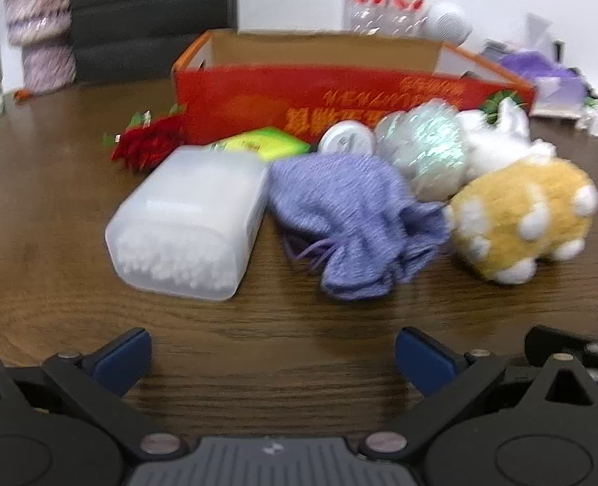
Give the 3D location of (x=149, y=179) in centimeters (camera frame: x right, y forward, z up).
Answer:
(-7.4, 18.1, 3.2)

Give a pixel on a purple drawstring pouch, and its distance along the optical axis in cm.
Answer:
(348,210), 17.6 cm

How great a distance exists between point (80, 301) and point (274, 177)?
123 mm

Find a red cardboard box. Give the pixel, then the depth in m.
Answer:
(329, 96), 0.293 m

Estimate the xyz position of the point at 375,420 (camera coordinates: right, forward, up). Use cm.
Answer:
(2.9, 13.2, -6.6)

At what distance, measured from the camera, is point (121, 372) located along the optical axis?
0.11m

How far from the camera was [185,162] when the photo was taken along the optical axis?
197mm

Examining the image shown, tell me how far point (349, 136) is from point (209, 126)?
0.12 metres

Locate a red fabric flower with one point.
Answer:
[149, 141]

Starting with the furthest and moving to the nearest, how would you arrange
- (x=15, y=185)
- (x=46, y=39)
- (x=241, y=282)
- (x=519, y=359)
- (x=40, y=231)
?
(x=46, y=39) > (x=15, y=185) > (x=40, y=231) > (x=241, y=282) > (x=519, y=359)

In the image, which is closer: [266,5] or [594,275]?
[594,275]

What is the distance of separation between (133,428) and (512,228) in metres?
0.18

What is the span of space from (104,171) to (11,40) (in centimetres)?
44.1

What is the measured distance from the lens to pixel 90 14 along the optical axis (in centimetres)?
44.1

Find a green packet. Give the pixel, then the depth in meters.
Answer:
(271, 141), 0.271 meters

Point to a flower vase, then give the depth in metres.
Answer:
(40, 18), 0.425 metres

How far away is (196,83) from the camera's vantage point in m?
0.28

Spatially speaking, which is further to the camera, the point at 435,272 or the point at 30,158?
the point at 30,158

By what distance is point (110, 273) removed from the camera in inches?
7.38

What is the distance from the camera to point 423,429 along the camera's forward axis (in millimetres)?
65

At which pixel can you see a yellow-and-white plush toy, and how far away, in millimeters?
(524, 219), 166 millimeters

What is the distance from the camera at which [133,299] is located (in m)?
0.17

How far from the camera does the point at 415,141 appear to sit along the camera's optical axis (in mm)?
228
